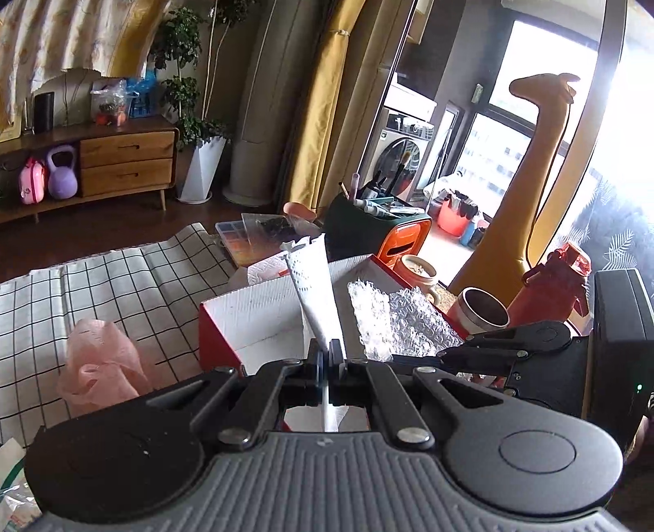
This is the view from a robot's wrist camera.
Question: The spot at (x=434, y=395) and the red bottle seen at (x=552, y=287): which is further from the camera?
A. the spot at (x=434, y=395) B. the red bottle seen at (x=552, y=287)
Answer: B

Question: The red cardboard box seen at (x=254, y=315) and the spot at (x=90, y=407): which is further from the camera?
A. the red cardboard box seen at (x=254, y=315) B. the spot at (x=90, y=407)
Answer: A

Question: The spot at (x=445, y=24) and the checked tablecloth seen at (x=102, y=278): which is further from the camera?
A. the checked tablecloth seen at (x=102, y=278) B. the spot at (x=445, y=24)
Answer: B

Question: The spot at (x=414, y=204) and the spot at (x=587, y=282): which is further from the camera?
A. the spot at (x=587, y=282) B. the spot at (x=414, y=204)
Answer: B

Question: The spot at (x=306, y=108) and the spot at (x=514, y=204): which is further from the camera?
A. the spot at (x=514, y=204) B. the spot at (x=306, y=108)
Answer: B

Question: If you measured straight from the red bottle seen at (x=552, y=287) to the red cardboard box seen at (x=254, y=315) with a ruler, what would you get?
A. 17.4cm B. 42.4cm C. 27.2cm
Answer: B

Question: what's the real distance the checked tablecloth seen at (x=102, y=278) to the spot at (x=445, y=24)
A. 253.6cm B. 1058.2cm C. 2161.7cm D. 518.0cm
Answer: A

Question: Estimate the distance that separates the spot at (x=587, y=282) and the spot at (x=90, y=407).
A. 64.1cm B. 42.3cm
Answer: A

